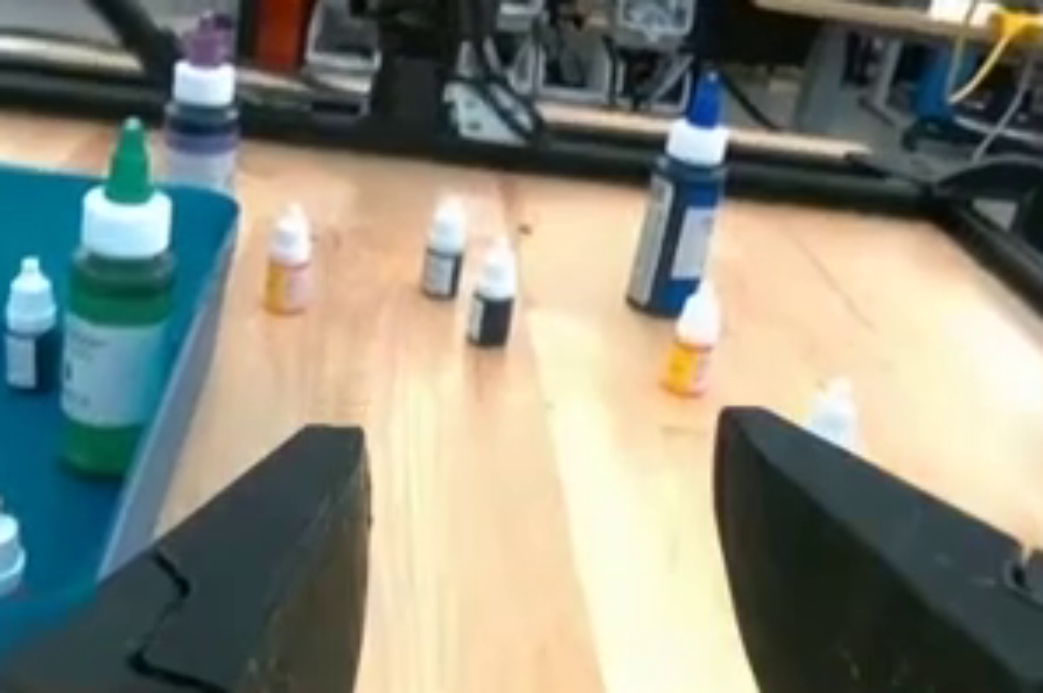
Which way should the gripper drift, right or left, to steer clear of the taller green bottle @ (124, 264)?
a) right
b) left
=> a
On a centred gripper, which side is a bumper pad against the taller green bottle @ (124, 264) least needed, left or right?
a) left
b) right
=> b
